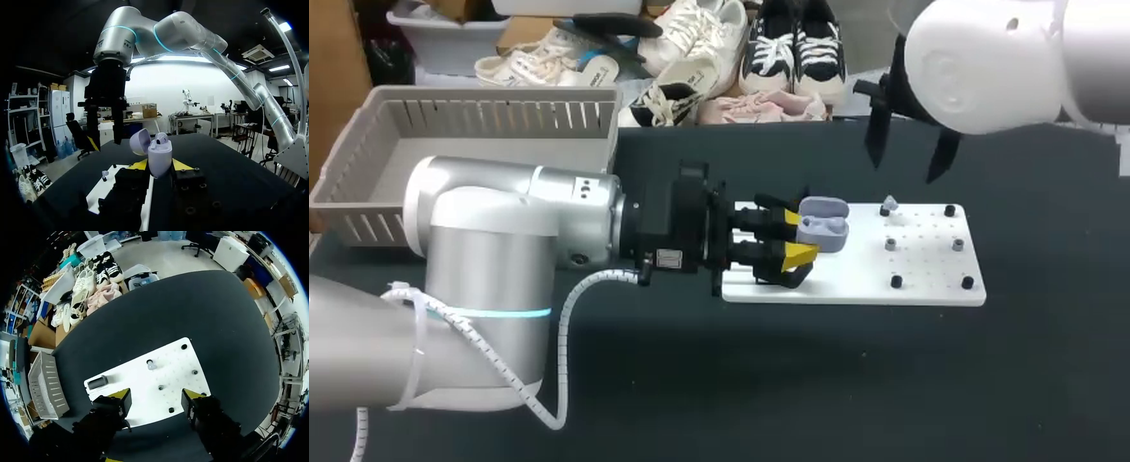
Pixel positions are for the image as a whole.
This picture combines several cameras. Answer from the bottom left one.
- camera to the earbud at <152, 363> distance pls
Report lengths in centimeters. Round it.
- Approx. 19 centimeters.
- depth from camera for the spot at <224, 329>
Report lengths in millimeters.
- Approx. 224 millimeters.
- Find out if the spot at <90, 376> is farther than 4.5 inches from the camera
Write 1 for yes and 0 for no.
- 1
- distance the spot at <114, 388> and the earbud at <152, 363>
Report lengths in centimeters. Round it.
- Approx. 12 centimeters.
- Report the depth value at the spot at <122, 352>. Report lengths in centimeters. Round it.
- Approx. 23 centimeters.
